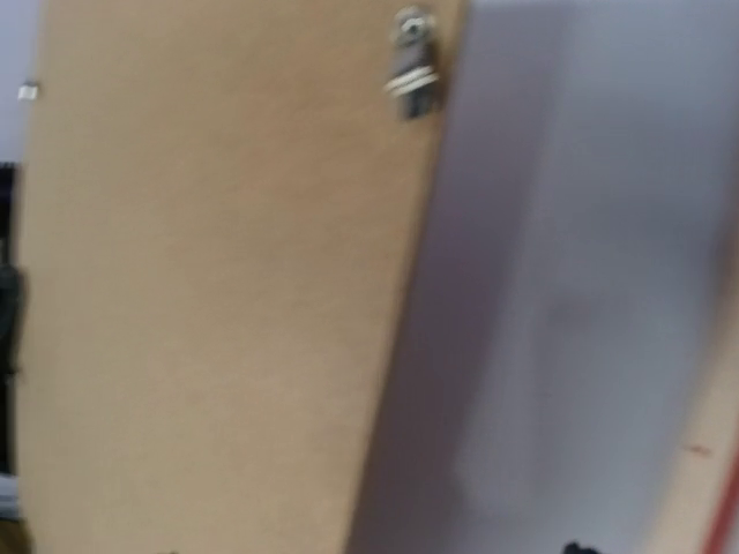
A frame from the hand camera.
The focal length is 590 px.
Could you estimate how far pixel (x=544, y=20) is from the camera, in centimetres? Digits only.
23.0
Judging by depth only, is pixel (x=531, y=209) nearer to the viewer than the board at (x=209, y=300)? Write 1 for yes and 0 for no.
0
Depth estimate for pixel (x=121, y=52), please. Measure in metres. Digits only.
0.193
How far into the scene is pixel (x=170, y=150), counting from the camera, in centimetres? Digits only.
16.5
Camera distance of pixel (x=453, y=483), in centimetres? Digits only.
22.8
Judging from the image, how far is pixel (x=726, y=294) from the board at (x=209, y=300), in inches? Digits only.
6.0
